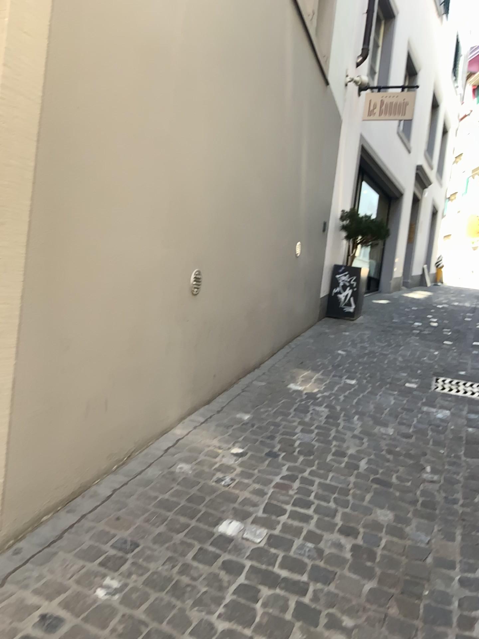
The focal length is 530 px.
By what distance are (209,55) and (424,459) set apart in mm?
2532

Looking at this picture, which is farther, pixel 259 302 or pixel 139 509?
pixel 259 302

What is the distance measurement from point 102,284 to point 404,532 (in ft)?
5.42

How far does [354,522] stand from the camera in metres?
2.30

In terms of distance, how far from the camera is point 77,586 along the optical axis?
175 centimetres

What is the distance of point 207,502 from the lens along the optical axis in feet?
7.70

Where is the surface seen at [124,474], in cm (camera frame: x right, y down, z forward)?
(-54, 74, 251)

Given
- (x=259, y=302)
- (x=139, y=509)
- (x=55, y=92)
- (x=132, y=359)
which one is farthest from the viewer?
(x=259, y=302)

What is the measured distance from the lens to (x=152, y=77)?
2416 millimetres

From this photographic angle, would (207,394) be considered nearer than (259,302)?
Yes

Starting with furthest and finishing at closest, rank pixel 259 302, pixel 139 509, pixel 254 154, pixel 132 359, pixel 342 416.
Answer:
pixel 259 302
pixel 254 154
pixel 342 416
pixel 132 359
pixel 139 509

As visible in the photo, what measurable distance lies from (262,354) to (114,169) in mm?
2788

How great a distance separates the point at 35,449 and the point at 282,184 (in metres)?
3.49

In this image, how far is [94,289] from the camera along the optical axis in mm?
2227

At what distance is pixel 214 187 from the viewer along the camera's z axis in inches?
129

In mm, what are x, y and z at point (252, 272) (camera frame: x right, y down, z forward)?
(91, -361, 4238)

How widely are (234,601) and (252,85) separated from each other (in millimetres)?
3191

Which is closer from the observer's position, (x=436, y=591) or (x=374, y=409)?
(x=436, y=591)

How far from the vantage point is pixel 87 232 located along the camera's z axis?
2131 millimetres

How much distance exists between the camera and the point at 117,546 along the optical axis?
6.48ft

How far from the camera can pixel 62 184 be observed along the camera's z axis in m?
1.96

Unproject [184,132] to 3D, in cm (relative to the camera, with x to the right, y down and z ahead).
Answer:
(-29, -97, 279)

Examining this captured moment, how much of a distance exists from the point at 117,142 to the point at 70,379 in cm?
100
